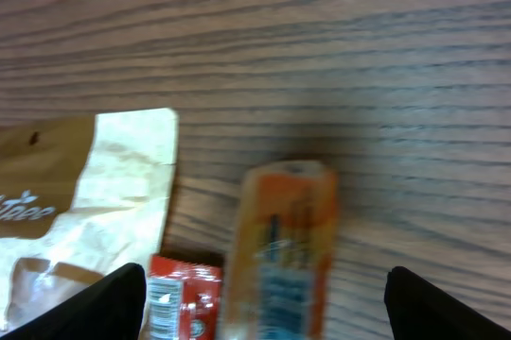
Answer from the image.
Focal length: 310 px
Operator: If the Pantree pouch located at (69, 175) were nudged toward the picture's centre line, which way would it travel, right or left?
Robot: Right.
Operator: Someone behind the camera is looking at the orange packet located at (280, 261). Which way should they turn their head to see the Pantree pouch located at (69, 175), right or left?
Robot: Left.
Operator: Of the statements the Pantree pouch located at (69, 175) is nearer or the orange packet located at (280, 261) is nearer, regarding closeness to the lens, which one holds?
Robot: The orange packet is nearer.
